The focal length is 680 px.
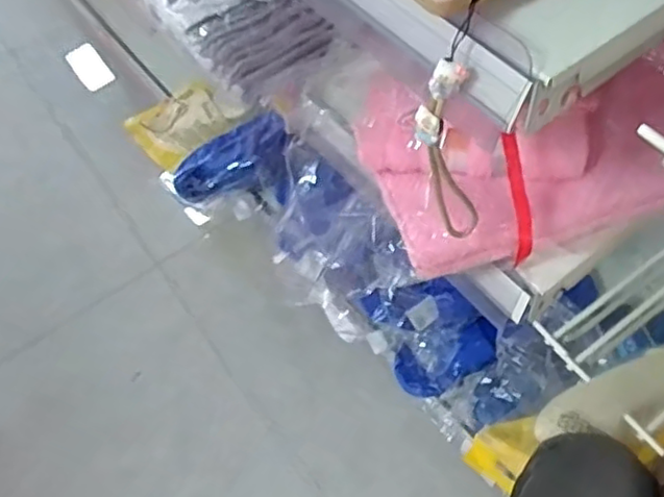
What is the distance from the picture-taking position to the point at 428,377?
3.092 feet

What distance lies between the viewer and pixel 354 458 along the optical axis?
105.7 cm

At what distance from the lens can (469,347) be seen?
0.92 m

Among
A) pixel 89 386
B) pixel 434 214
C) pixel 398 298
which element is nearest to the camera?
pixel 434 214

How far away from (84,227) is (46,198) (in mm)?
96

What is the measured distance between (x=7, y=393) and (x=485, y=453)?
843 millimetres

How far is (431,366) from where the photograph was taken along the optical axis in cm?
94.9

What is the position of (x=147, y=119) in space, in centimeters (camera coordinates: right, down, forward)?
(-31.1, -23.2, 134.8)

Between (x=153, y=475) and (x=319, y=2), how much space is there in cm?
87.0

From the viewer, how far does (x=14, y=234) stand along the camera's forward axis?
1506 mm

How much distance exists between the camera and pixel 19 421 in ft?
4.17

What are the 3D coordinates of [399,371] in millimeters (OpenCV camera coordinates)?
(100, 172, 953)

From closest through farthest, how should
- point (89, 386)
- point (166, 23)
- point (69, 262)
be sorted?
point (166, 23)
point (89, 386)
point (69, 262)

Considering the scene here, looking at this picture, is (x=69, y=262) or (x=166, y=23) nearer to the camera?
(x=166, y=23)

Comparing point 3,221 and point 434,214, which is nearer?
point 434,214

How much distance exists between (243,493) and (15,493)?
370mm

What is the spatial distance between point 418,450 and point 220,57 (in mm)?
655

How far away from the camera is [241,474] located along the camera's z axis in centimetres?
110.5

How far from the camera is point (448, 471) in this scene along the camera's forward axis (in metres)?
1.01

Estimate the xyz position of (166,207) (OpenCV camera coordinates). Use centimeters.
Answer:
(-28.7, -7.5, 137.9)

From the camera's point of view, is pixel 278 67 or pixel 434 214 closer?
pixel 434 214

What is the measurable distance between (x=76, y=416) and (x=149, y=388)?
11.9cm

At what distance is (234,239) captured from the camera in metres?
1.28
